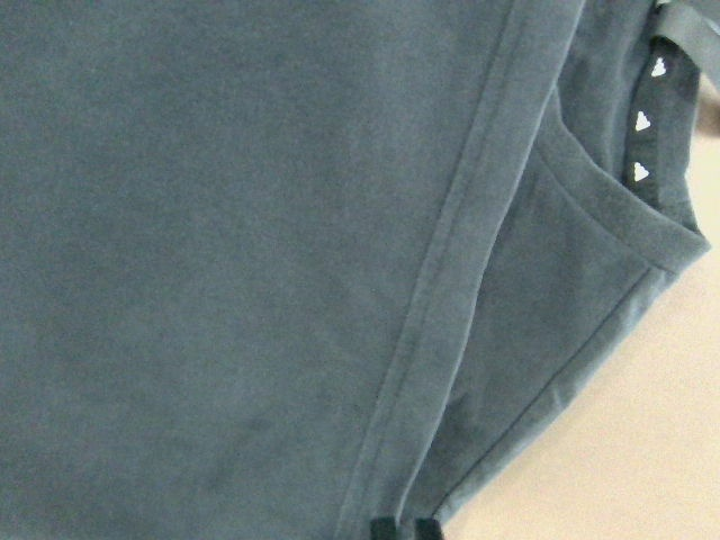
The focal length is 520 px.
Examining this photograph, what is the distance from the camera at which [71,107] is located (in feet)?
0.53

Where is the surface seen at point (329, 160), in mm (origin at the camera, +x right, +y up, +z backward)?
(-11, 36, -174)

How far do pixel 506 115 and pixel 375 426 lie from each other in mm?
117

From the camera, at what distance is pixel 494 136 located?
181mm

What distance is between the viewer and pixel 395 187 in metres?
0.18

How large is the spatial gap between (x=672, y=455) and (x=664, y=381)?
1.18 inches

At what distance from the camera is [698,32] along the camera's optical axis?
189 millimetres

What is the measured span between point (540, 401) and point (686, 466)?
7.5 centimetres

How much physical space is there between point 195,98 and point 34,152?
0.169 feet

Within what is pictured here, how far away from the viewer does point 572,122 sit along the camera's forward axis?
190 millimetres

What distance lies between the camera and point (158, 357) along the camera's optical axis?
16.9cm

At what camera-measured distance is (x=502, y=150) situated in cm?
18.2

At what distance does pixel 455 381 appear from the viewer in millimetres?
185

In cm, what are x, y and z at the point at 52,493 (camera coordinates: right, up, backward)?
(-9.8, -7.1, -16.4)

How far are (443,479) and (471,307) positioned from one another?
6.3cm

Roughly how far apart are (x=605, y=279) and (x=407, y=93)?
3.85 inches

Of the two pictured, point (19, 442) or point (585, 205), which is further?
point (585, 205)

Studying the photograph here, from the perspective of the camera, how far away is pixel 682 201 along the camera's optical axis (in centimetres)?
19.6

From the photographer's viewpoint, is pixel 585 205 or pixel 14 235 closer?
pixel 14 235

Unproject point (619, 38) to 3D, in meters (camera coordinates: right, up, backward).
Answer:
(0.095, 0.084, -0.190)
